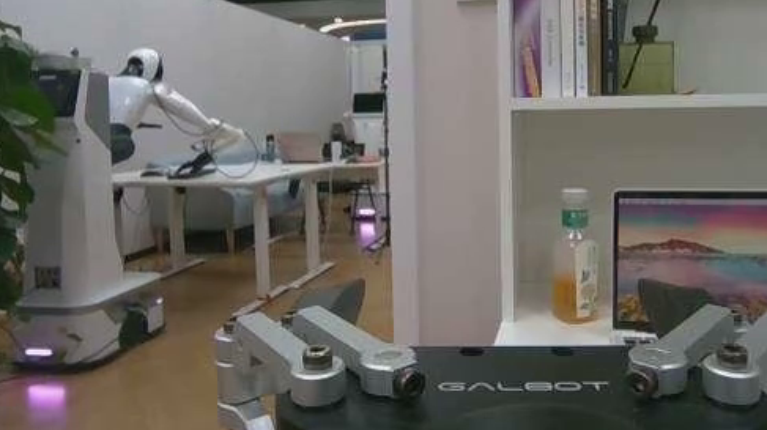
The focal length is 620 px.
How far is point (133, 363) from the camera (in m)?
2.681
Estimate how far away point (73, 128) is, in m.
2.537
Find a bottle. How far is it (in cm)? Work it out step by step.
Location: (575, 255)
Endpoints: (575, 189), (575, 322)
Apparent size = 322 - 189 = 133 px
Physical size ≈ 20.0 cm
Distance = focal length × physical size / apparent size = 620 × 20.0 / 133 = 93.2 cm
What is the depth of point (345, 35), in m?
6.844
